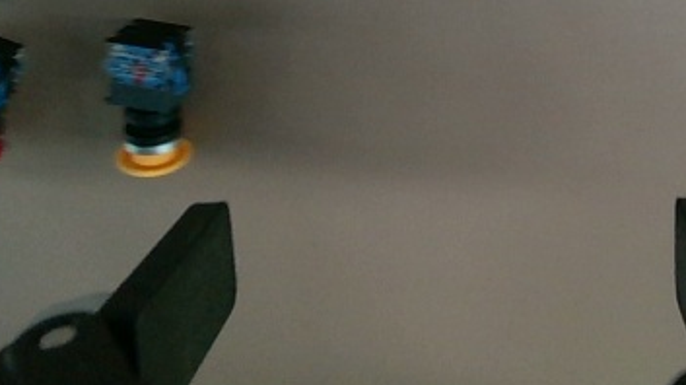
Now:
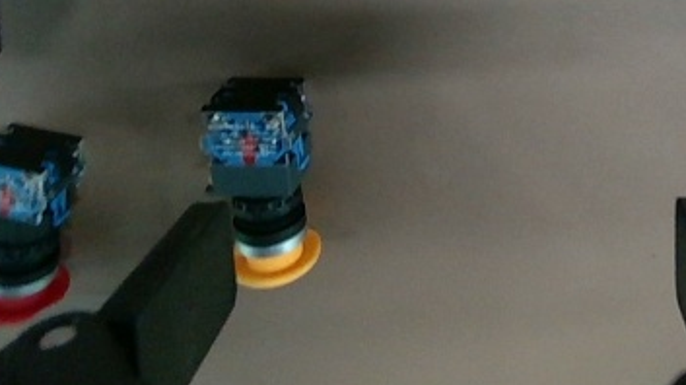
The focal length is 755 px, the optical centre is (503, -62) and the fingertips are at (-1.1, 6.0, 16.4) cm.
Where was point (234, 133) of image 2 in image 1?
[129, 60]
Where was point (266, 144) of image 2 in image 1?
[151, 72]
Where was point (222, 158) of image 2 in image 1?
[118, 77]
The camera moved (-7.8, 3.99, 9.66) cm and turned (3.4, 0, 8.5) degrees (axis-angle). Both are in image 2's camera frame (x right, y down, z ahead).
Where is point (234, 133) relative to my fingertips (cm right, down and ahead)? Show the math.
Same point in image 1: (129, 60)
Lens distortion: small
Corrected for the turn = (129, 60) rotated by (-3.4, 0, -8.5) degrees = (150, 161)
Disparity in x = 150 - 234 = -84 px
Pixels from centre = 150 - 503 = -353 px
Depth = (focal length * move right - pixels from centre * move ahead) / disparity = (755 * (-7.8) - (-353) * 9.66) / (-84) = (-5889 - (-3409.98)) / (-84) = -2479.02 / (-84) = 29.5 cm
Right of the camera = (x - centre x) * depth / focal length = (234 - 503) * 29.5 / 755 = -10.5 cm
Down from the camera = (y - centre y) * depth / focal length = (133 - (-62)) * 29.5 / 755 = 7.6 cm
Offset = (right, down, depth) - fingertips = (-10.5, 7.6, 29.5) - (-1.1, 6.0, 16.4) = (-9.4, 1.6, 13.1) cm
Between the fingers? no
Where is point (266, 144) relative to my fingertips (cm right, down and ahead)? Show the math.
Same point in image 1: (151, 72)
Lens distortion: small
Corrected for the turn = (151, 72) rotated by (-3.4, 0, -8.5) degrees = (173, 170)
Disparity in x = 173 - 266 = -93 px
Pixels from centre = 173 - 503 = -330 px
Depth = (focal length * move right - pixels from centre * move ahead) / disparity = (755 * (-7.8) - (-330) * 9.66) / (-93) = (-5889 - (-3187.8)) / (-93) = -2701.2 / (-93) = 29.0 cm
Right of the camera = (x - centre x) * depth / focal length = (266 - 503) * 29.0 / 755 = -9.1 cm
Down from the camera = (y - centre y) * depth / focal length = (144 - (-62)) * 29.0 / 755 = 7.9 cm
Offset = (right, down, depth) - fingertips = (-9.1, 7.9, 29.0) - (-1.1, 6.0, 16.4) = (-8.0, 1.9, 12.6) cm
Between the fingers? no
